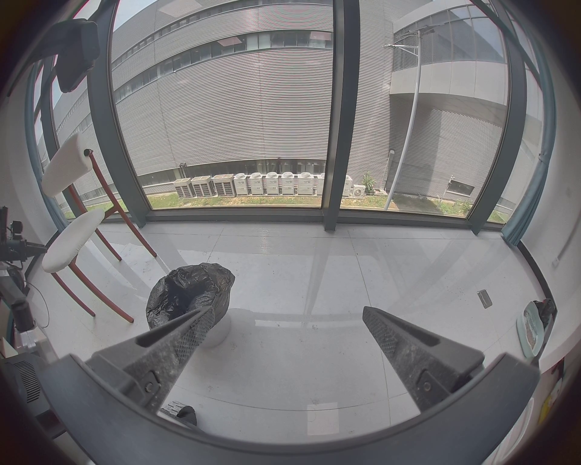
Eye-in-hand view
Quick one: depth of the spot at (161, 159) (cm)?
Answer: 79
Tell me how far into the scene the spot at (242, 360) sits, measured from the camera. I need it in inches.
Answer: 17
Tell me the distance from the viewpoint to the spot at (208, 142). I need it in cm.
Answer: 75
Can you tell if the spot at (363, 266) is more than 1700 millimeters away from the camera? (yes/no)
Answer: No
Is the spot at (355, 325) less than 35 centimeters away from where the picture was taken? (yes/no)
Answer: No
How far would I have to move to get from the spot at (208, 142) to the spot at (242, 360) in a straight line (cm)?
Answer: 104
